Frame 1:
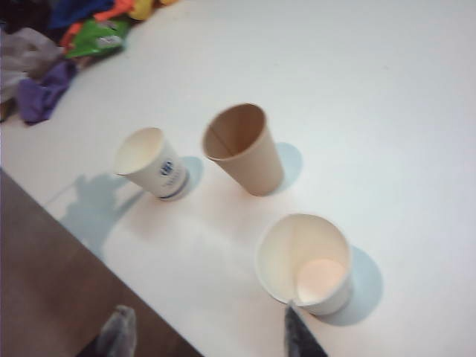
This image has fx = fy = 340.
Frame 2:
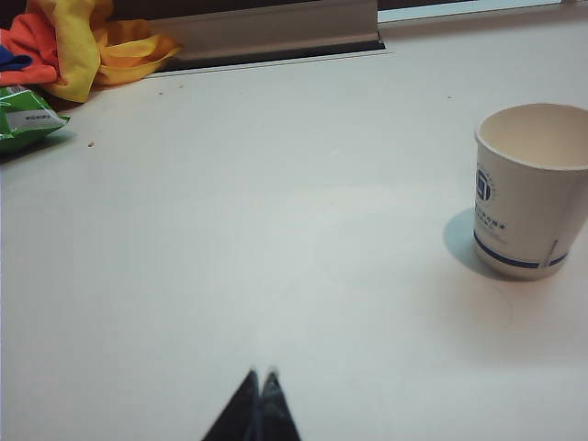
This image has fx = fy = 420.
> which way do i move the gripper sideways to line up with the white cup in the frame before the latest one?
left
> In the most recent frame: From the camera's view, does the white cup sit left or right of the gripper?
right
